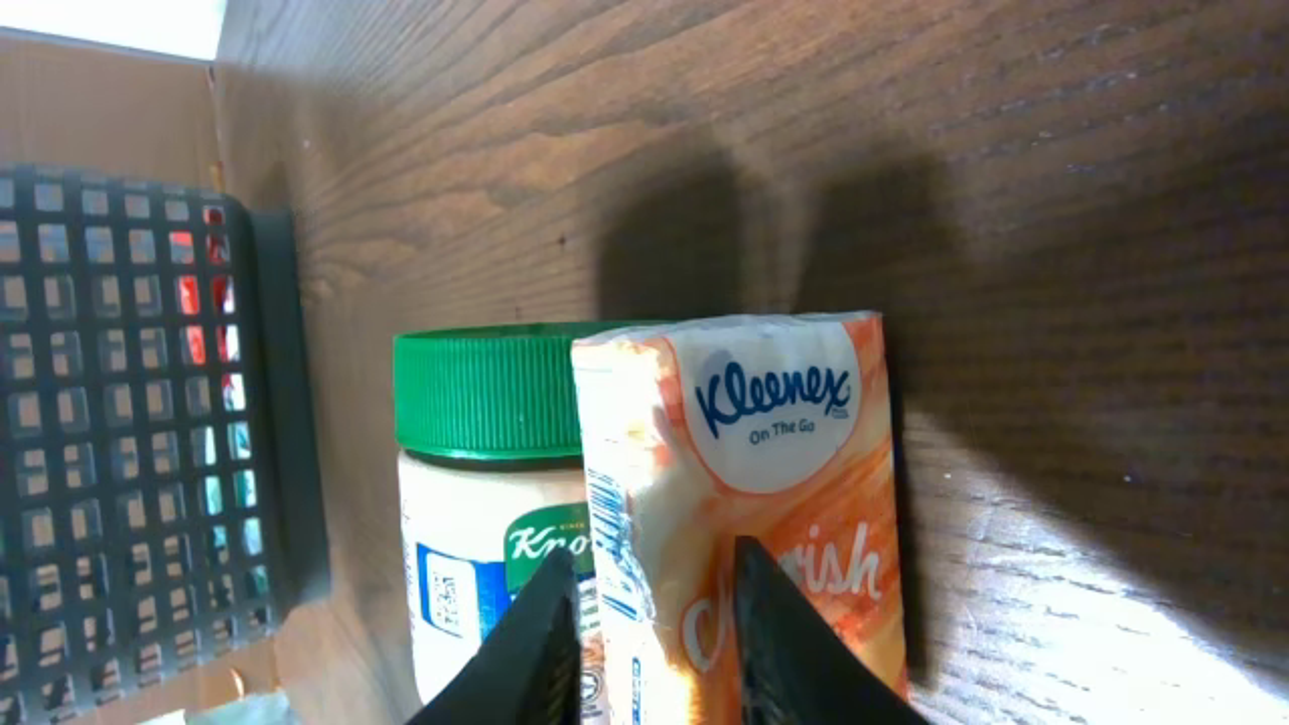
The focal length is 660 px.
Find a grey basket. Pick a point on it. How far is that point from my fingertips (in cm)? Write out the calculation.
Where the fingertips would meet: pixel (637, 599), depth: about 9.5 cm
Grey basket: pixel (150, 574), depth: about 44.0 cm
Forward = object depth - fingertip depth = 44.0 - 9.5 = 34.5 cm
Right of the fingertips: about -33.2 cm
Down from the fingertips: about 11.2 cm
Total distance = sqrt(forward^2 + right^2 + down^2) = sqrt(34.5^2 + (-33.2)^2 + 11.2^2) = 49.2 cm
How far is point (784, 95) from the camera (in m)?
0.132
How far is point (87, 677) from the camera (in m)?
0.421
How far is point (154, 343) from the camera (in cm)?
44.8
